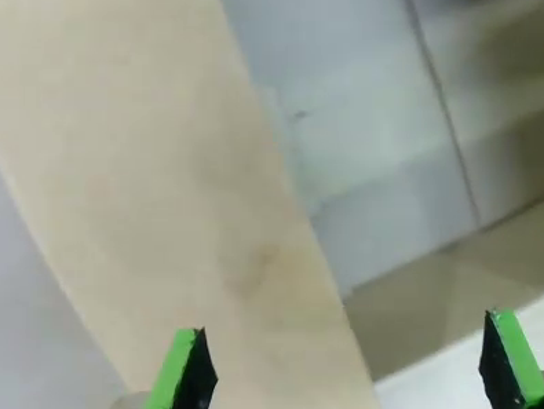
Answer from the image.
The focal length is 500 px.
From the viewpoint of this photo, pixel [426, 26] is 29.4 centimeters away.
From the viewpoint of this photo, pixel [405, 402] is 25.2 centimeters away.
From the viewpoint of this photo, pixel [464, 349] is 24.8 centimeters away.
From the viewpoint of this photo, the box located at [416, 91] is 30.6 centimeters away.
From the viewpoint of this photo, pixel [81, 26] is 14.6 centimeters away.
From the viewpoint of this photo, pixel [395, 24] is 29.1 centimeters away.
